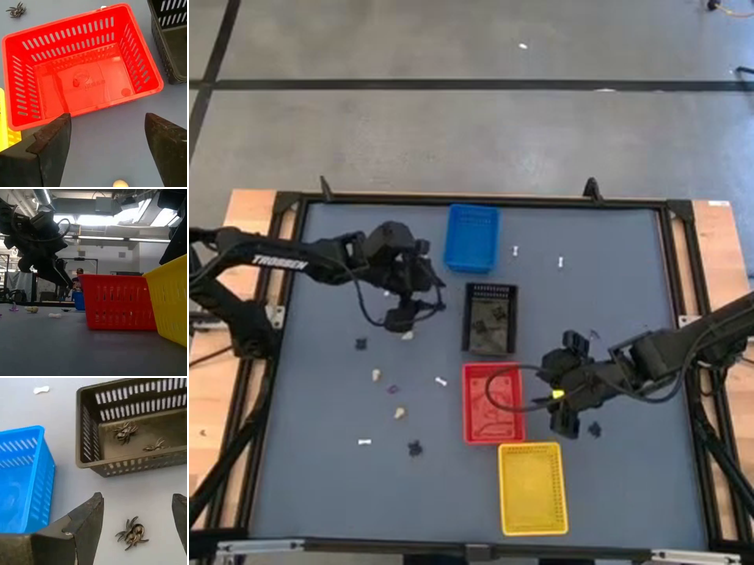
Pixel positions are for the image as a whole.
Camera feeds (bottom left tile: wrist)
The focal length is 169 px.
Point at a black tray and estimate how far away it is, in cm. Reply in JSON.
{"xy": [158, 430], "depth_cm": 22.3}
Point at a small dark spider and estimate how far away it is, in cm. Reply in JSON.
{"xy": [131, 533], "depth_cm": 16.8}
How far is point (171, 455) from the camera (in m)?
0.15
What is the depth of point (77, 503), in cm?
19.3
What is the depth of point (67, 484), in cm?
20.6
